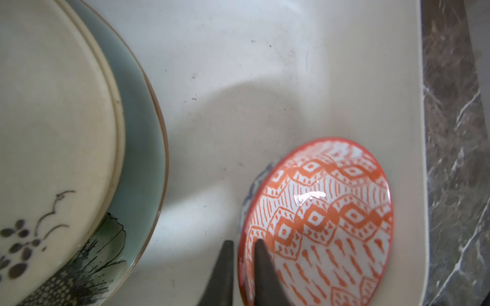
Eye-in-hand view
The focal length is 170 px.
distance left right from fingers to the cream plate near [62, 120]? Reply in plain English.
The arm's lateral step to align the jaws with the cream plate near [62, 120] is 84mm to the left.
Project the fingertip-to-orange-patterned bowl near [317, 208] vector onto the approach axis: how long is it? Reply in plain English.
Measured along the approach axis, the fingertips are short of the orange-patterned bowl by 42mm.
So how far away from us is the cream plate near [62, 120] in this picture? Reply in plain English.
The camera sees the cream plate near [62, 120] at a depth of 80mm.
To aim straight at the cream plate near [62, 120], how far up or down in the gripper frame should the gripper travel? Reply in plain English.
For the arm to point straight at the cream plate near [62, 120], its up/down shift in the gripper's own frame is 64mm up.
